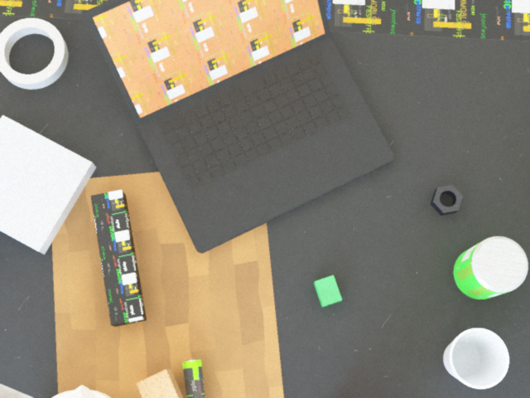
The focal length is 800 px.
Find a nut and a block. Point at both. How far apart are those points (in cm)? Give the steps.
Nut: at (452, 193), depth ≈ 116.2 cm
Block: at (327, 291), depth ≈ 112.4 cm
Offset across the image ≈ 23.0 cm
Depth offset = 116.2 − 112.4 = 3.8 cm
Straight-line distance = √(offset across the image² + depth offset²) = √(23.0² + 3.8²) = 23.3 cm
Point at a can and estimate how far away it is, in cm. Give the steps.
Location: (491, 268)
Edges: (478, 244), (503, 293)
Apparent size = √((503 − 478)² + (293 − 244)²) = 55 px
Real size ≈ 7.0 cm
Distance from the camera = focal length × real size ÷ apparent size = 800 × 7.0 ÷ 55 = 101.8 cm
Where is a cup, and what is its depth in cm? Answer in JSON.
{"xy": [477, 358], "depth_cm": 112.3}
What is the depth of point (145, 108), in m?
1.170
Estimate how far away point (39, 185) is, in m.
1.145
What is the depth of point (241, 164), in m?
1.171
